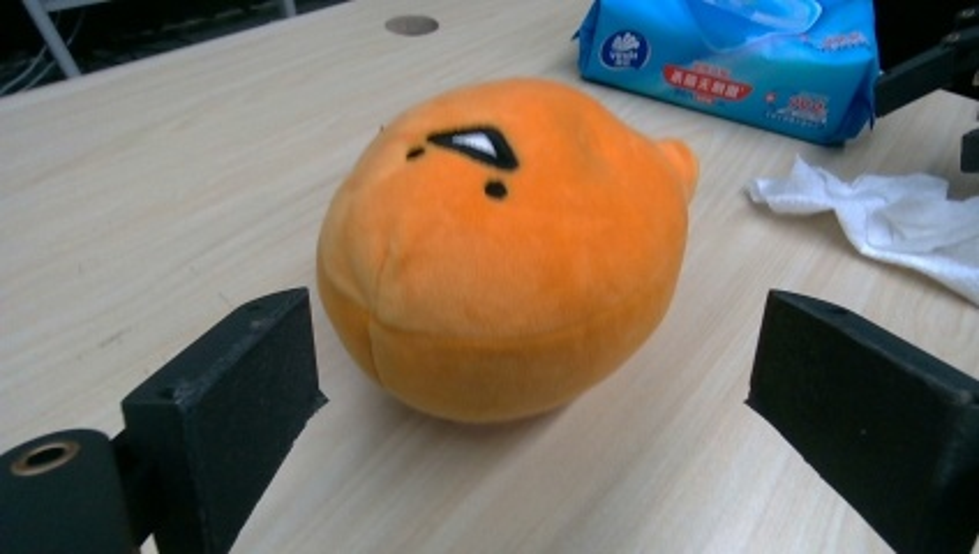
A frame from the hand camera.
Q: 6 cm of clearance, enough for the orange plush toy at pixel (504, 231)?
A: No
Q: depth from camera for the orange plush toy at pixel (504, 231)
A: About 127 mm
